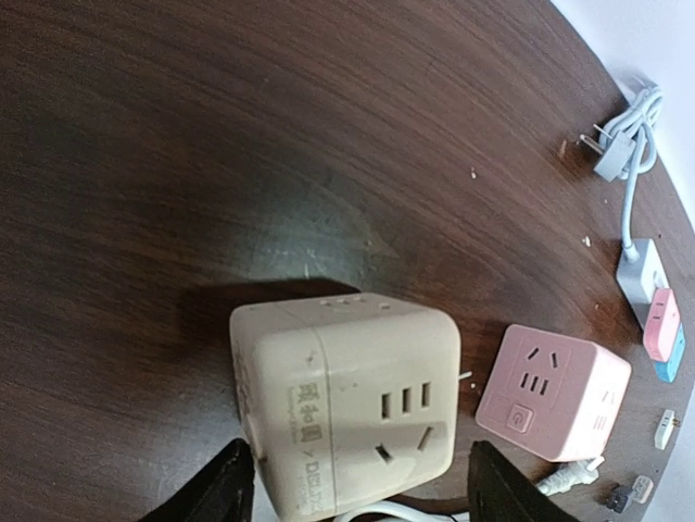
Input: With sorted(objs, key=lambda o: -o.x), would the pink plug at (665, 315) appear before or after a detection at the image's centre column? Return JSON.
Output: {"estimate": "before"}
Input: If the gripper and the blue plug at (667, 370) were listed in the camera's left-to-right order, would the blue plug at (667, 370) come first? Return JSON.
Output: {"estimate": "no"}
